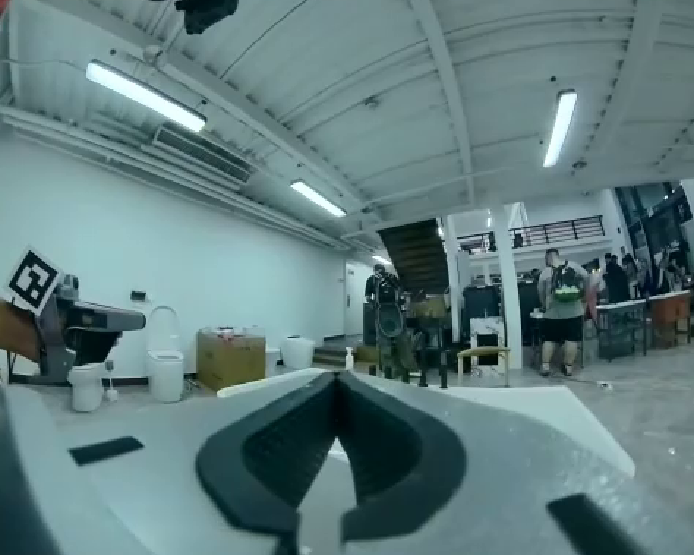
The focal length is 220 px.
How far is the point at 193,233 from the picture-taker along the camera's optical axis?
8.918 ft

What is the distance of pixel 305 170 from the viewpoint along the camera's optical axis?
282.4 cm

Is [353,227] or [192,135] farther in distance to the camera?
[353,227]

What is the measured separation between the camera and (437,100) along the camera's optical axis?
5.542 feet

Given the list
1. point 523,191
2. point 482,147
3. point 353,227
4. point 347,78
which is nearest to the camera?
point 347,78

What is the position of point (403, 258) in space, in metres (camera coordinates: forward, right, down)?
(4.917, 1.277, -0.425)

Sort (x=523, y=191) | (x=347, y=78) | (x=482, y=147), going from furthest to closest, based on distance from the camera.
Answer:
(x=523, y=191), (x=482, y=147), (x=347, y=78)

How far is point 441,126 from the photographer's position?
2032mm

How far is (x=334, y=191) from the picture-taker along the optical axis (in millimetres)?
3384

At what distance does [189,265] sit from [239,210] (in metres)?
1.22

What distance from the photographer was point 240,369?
226.4 cm

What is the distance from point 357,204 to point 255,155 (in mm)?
1713

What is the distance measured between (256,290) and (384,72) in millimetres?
3414

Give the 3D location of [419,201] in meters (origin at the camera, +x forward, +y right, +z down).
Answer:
(3.716, 1.298, -1.345)

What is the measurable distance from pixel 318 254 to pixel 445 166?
317.7 centimetres

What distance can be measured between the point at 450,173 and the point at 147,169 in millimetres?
4015

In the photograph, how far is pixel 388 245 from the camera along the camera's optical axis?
4.82m

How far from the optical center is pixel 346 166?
280.9 centimetres

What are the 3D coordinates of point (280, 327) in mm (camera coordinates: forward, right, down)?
(3861, -1199, 910)

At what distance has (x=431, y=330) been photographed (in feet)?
11.16

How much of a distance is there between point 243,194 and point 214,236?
34.47 inches

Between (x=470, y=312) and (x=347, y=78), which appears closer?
(x=347, y=78)
